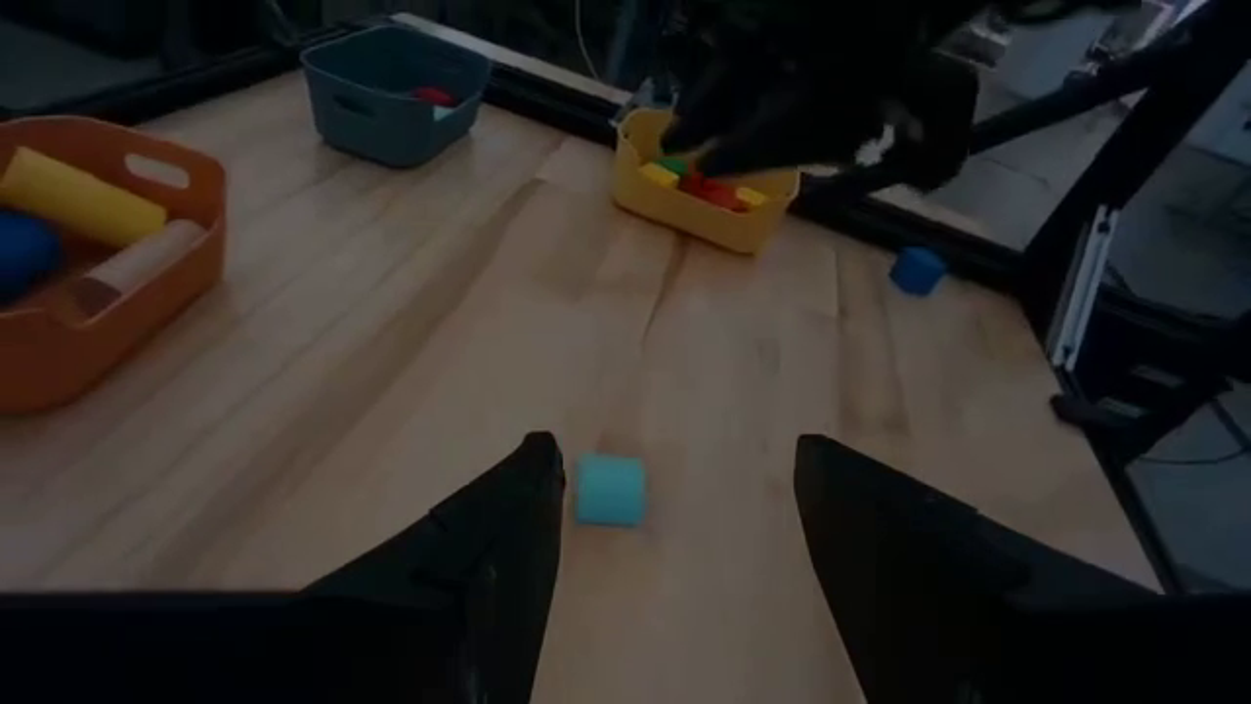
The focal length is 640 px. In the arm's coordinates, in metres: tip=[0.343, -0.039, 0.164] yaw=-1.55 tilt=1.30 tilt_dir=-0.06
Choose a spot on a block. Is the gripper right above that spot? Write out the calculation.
Block: pixel (610, 491)
Where the gripper would land: below the image
Offset right in the image ≈ 0.023 m
Offset up in the image ≈ 0.122 m
Image right, in the arm's axes = (cos(yaw), sin(yaw)) = (cos(-1.55), sin(-1.55)) = (0.021, -1.000)
Image up, in the arm's axes = (-sin(yaw), cos(yaw)) = (1.000, 0.021)
Move = offset right * image right + offset up * image up = 0.023 * (0.021, -1.000) + 0.122 * (1.000, 0.021) = (0.122, -0.020) m
Target = tip + move = (0.343, -0.039) + (0.122, -0.020) = (0.465, -0.059) m
Distance to move = sqrt(0.122^2 + (-0.020)^2) = 0.124 m
Lined up (within 0.02 m)? 0.124 >= 0.02, so no
